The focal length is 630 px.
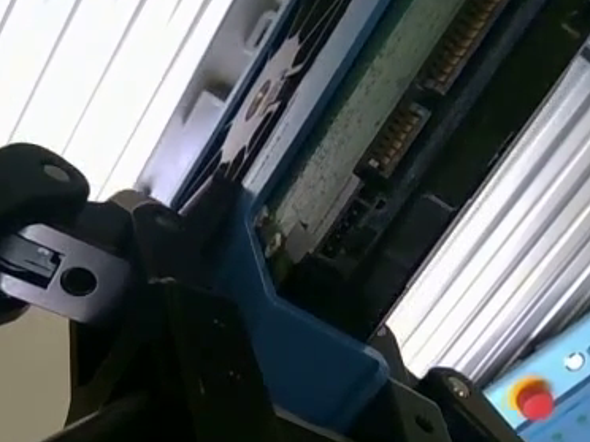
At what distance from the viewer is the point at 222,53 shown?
474mm

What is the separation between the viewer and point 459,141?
0.12 metres

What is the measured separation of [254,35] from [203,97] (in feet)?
0.19

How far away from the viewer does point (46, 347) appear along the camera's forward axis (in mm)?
1448

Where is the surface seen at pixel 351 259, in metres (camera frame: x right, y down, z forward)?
(0.010, 0.007, 0.118)

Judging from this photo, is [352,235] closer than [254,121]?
Yes

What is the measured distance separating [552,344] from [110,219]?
520 millimetres

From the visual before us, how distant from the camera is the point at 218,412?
0.08 m

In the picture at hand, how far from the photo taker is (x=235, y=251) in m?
0.13

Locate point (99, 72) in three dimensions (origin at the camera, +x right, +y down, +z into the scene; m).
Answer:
(-0.149, -0.113, 0.472)

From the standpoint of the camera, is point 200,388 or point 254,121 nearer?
point 200,388

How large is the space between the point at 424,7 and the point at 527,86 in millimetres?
25

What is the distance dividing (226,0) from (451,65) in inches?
15.14

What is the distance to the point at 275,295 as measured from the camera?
114mm

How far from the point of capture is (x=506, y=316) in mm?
572

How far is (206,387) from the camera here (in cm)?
7.9

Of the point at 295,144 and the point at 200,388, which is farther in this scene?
the point at 295,144

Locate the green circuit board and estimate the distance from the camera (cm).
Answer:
(397, 86), 11.8 cm
